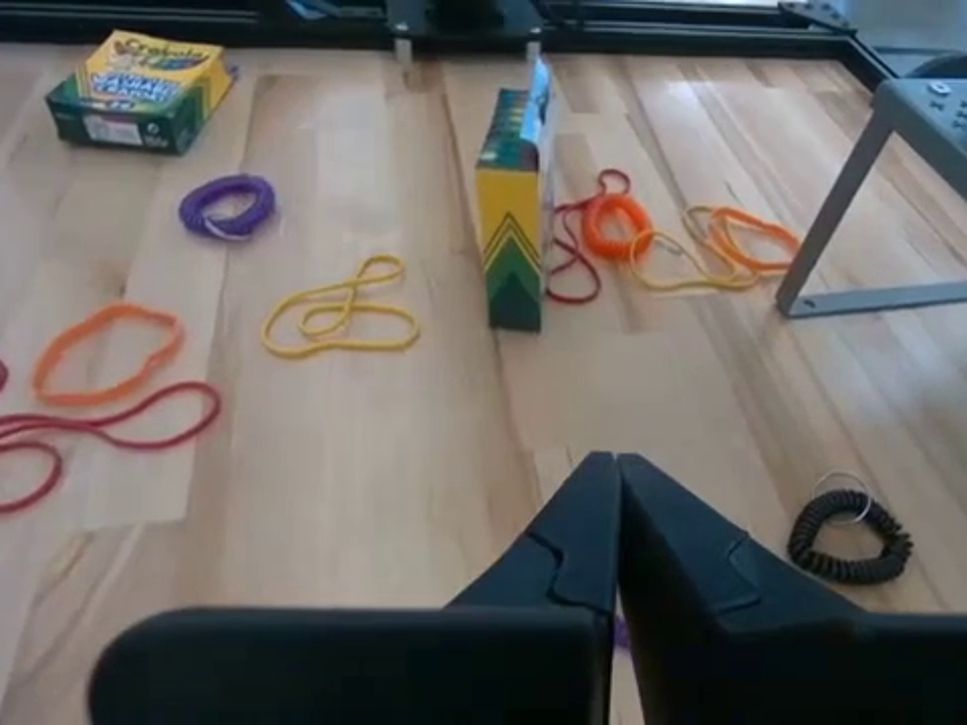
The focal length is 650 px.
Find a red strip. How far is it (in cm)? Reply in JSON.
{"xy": [15, 423], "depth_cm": 27.6}
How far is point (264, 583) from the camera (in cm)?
24.6
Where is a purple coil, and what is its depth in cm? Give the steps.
Pixel: (220, 228)
Endpoints: (180, 207), (274, 207)
Apparent size = 274 - 180 = 94 px
True size ≈ 5.1 cm
Distance = focal length × true size / apparent size = 650 × 5.1 / 94 = 35.3 cm
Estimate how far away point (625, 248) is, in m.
0.394
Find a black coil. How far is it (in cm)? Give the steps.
Pixel: (879, 570)
Endpoints: (797, 519), (910, 557)
Apparent size = √((910 - 797)² + (557 - 519)²) = 119 px
True size ≈ 4.9 cm
Distance = focal length × true size / apparent size = 650 × 4.9 / 119 = 26.8 cm
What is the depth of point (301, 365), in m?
0.314
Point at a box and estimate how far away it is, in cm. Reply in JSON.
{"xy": [135, 101], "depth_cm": 40.3}
